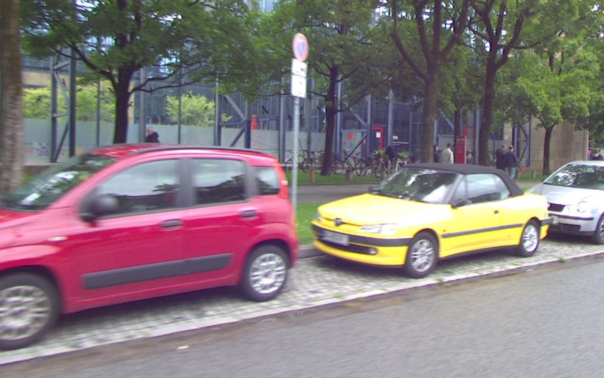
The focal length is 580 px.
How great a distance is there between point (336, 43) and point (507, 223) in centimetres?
1083

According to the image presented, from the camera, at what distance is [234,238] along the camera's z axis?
5.68 meters

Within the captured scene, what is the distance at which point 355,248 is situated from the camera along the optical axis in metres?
7.24

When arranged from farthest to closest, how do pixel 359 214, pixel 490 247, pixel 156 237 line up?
pixel 490 247 > pixel 359 214 > pixel 156 237

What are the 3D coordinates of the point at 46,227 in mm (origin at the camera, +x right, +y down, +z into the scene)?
(-1996, 284, 4688)

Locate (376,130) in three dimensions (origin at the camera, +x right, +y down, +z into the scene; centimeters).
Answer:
(465, -346, 3532)

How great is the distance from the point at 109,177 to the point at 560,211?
26.8ft

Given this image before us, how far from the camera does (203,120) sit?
1372 inches

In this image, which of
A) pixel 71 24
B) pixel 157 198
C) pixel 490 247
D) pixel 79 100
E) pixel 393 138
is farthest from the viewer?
pixel 393 138

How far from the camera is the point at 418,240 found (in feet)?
23.2

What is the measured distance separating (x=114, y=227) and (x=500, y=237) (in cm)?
555

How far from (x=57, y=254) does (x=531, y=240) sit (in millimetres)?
6792

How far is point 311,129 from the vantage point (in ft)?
108

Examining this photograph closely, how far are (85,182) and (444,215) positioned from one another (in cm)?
442

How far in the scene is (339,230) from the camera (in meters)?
7.34

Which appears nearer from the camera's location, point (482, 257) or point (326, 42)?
point (482, 257)

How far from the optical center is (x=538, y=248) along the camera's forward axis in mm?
9352

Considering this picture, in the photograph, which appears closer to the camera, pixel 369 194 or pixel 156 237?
pixel 156 237

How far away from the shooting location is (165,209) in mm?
5300

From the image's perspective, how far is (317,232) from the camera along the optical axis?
7.89m

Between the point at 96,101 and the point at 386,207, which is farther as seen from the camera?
the point at 96,101

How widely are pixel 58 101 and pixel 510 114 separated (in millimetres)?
22016

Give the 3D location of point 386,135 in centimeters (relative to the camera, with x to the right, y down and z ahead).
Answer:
(532, -327, 3573)
